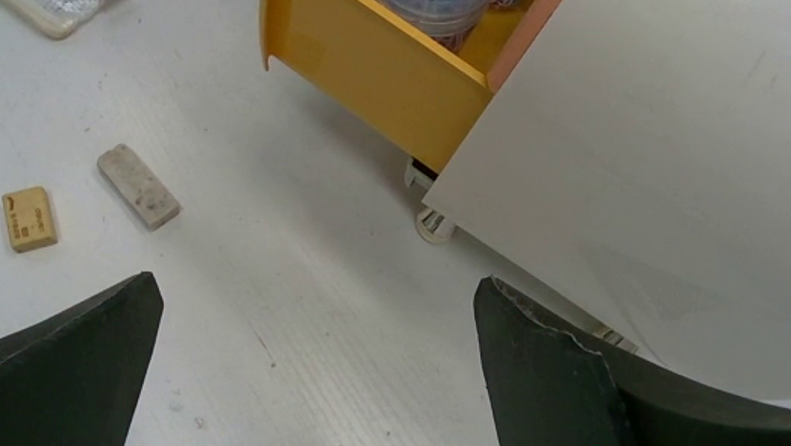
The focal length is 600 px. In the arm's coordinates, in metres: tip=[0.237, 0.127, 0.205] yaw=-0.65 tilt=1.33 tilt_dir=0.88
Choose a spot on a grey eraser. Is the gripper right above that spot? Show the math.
Grey eraser: pixel (138, 185)
Where the gripper would land: (274, 404)
Offset right in the image ≈ -0.087 m
Offset up in the image ≈ 0.119 m
Image right, in the arm's axes = (cos(yaw), sin(yaw)) = (cos(-0.65), sin(-0.65)) = (0.796, -0.605)
Image up, in the arm's axes = (-sin(yaw), cos(yaw)) = (0.605, 0.796)
Move = offset right × image right + offset up × image up = -0.087 × (0.796, -0.605) + 0.119 × (0.605, 0.796) = (0.003, 0.147) m
Target = tip + move = (0.237, 0.127) + (0.003, 0.147) = (0.240, 0.274) m
Length of the move = √(0.003² + 0.147²) = 0.147 m
Lined up (within 0.02 m)? 0.147 ≥ 0.02, so no
